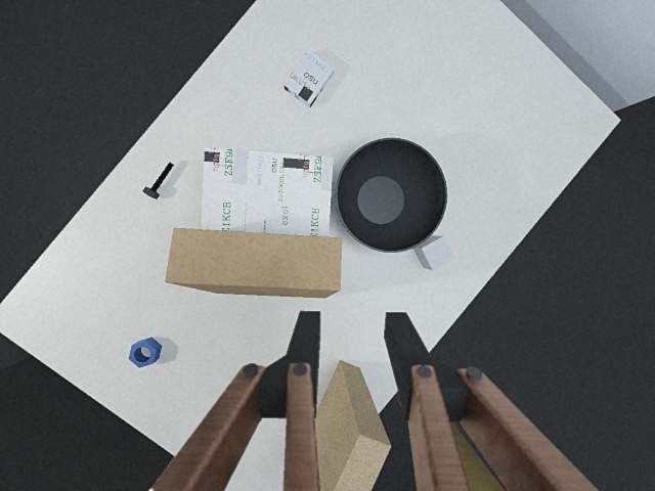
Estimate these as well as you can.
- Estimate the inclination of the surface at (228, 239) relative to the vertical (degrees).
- about 75°
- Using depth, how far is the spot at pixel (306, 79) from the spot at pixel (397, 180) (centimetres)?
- about 18.2 cm
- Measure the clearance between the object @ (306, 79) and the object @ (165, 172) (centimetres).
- about 17.9 cm
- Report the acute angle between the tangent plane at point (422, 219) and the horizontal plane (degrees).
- about 55°
